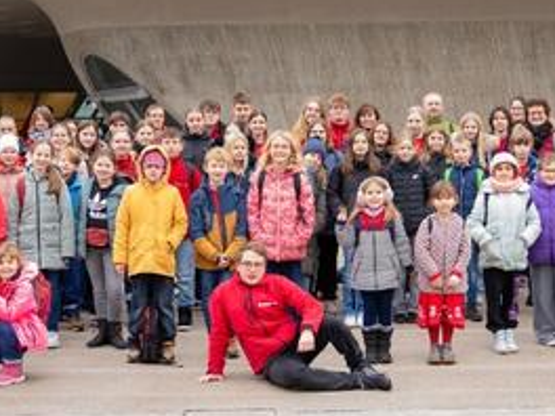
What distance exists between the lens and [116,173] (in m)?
12.0

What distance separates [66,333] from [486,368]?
3.64 meters

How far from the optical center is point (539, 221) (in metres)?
11.1

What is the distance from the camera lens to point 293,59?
25.7 meters

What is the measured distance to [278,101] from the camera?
25688mm

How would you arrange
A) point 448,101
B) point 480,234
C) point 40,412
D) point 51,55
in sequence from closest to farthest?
point 40,412 < point 480,234 < point 448,101 < point 51,55

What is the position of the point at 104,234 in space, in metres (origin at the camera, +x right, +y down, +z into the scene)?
(-1.32, 0.20, 11.69)

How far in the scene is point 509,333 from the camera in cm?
1114

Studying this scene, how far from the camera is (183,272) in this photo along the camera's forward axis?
40.6ft

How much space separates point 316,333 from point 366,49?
641 inches

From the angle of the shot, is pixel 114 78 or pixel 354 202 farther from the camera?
pixel 114 78

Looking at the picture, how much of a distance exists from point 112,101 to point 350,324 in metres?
16.3

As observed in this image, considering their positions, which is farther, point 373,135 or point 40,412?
point 373,135

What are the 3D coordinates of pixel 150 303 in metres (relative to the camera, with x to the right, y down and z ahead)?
(-0.90, 0.68, 10.87)

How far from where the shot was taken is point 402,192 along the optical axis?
474 inches

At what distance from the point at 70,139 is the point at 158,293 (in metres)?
2.24

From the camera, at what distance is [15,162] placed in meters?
11.8

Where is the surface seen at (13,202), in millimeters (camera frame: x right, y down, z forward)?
(-1999, -41, 11613)

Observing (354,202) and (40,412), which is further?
(354,202)

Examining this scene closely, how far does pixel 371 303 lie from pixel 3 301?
253 cm

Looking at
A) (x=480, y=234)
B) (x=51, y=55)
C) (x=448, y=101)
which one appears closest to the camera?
(x=480, y=234)

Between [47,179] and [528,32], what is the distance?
1552 centimetres

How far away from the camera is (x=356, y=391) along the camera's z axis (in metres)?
9.73
